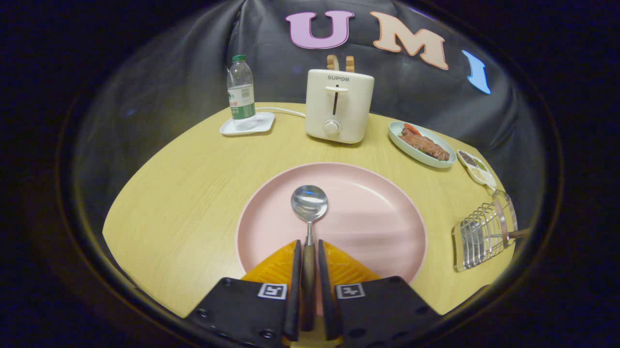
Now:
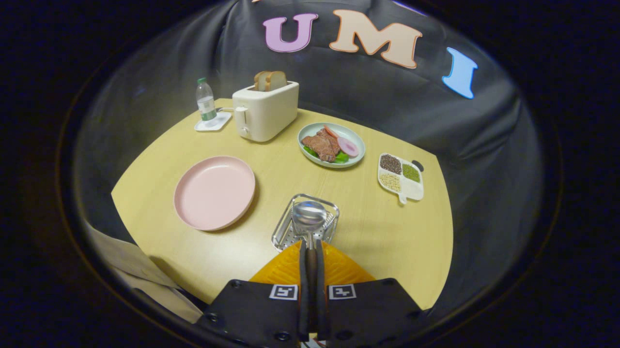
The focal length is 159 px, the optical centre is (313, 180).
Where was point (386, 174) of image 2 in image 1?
[473, 168]
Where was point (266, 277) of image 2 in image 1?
on the gripper
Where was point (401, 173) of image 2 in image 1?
[477, 166]
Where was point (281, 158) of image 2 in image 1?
[391, 163]
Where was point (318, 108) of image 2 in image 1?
hidden
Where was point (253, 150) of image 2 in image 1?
[346, 155]
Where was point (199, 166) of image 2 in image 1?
[275, 184]
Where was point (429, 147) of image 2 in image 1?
[467, 141]
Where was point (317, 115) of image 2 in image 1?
[374, 116]
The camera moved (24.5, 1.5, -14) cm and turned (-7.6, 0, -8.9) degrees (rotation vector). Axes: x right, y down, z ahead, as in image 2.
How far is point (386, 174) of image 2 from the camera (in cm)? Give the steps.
In image 1: (473, 168)
Lens distortion: too large to triangulate
Depth by eye: about 40.3 cm
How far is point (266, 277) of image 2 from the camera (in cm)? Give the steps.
In image 1: it moves with the camera, so can't triangulate
Depth by eye: about 7.9 cm
